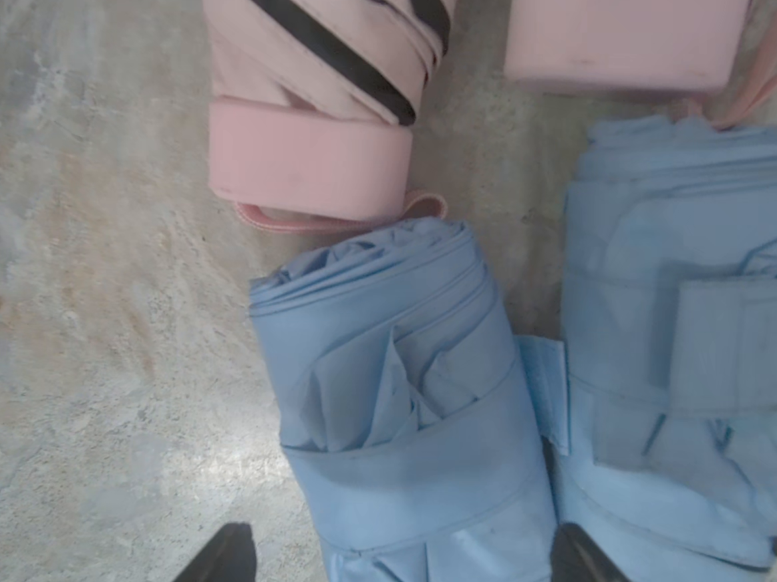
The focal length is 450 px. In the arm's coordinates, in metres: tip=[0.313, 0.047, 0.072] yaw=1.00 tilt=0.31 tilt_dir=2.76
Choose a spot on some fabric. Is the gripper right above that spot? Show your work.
Fabric: at (383, 327)
Going straight down, the gripper lands at: (406, 479)
Error right in the image: about -0.006 m
Error up in the image: about 0.038 m
Image right, in the arm's axes = (cos(yaw), sin(yaw)) = (cos(1.00), sin(1.00)) = (0.540, 0.841)
Image up, in the arm's axes = (-sin(yaw), cos(yaw)) = (-0.841, 0.540)
Move = error right * image right + error up * image up = -0.006 * (0.540, 0.841) + 0.038 * (-0.841, 0.540) = (-0.035, 0.015) m
New position = tip + move = (0.313, 0.047) + (-0.035, 0.015) = (0.278, 0.062) m
Distance to move = sqrt((-0.035)^2 + 0.015^2) = 0.038 m
Lined up (within 0.02 m)? 0.038 >= 0.02, so no
